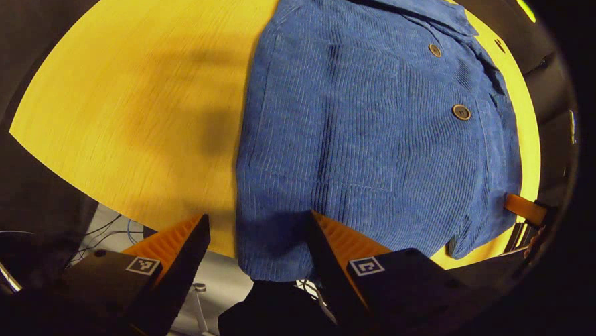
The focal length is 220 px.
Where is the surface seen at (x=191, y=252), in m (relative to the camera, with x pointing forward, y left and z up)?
(0.106, 0.059, -0.059)

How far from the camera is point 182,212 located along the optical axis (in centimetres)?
15.2

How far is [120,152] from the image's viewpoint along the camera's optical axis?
14.5 cm

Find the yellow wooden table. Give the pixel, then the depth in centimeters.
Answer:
(129,99), 14.9 centimeters

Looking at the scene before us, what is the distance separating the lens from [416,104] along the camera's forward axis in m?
0.179

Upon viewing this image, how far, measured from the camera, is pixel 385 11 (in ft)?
0.660

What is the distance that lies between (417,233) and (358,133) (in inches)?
4.59

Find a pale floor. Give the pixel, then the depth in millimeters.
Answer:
[103, 217], 623 millimeters

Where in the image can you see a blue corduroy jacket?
(363, 119)

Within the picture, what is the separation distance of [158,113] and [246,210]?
0.123 metres

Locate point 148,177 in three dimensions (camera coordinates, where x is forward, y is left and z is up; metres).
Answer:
(0.149, 0.124, -0.013)

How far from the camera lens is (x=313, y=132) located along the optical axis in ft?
0.549

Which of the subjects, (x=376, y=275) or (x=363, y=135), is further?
(x=363, y=135)

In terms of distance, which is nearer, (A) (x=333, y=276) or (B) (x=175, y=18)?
(A) (x=333, y=276)

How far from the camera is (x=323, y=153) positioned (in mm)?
166

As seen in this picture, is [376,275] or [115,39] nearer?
[376,275]

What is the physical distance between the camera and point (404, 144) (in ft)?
0.572

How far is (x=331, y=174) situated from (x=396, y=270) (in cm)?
9.8

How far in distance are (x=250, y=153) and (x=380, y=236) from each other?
129 mm

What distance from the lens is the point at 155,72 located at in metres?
0.156
